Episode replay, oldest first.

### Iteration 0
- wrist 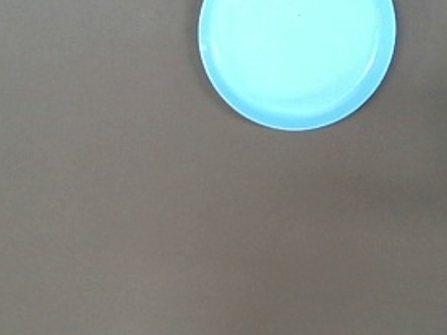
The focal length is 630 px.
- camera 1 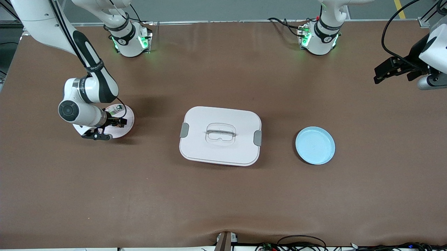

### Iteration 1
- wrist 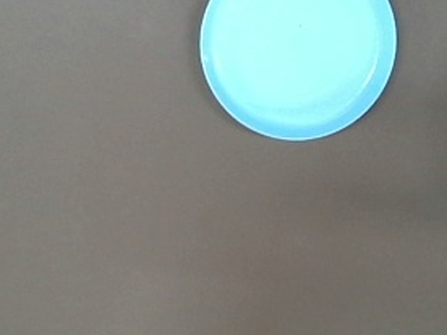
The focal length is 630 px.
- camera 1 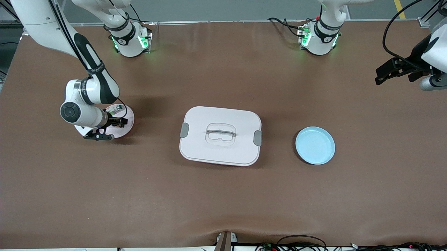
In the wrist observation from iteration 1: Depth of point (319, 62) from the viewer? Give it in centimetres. 60.5 centimeters
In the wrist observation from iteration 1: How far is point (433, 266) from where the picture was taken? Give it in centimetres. 66.0 centimeters
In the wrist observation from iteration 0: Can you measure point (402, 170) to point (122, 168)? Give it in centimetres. 28.5 centimeters
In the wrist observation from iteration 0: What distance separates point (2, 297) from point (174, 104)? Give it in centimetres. 28.9 centimeters
